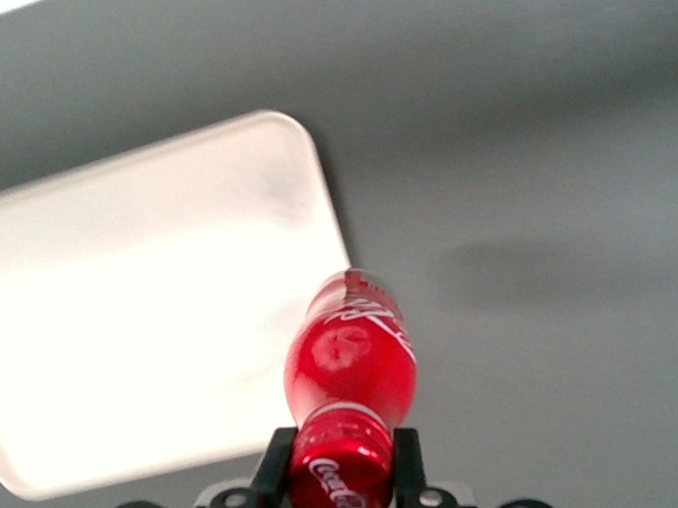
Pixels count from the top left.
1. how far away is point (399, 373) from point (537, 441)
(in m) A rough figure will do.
0.31 m
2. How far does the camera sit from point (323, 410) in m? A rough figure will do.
0.14 m
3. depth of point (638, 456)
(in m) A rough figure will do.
0.42 m
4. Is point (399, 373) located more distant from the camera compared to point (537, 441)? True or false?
False
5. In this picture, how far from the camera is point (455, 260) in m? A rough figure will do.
0.41 m
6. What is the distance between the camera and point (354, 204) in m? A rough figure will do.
0.42 m
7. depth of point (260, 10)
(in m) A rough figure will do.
0.41 m
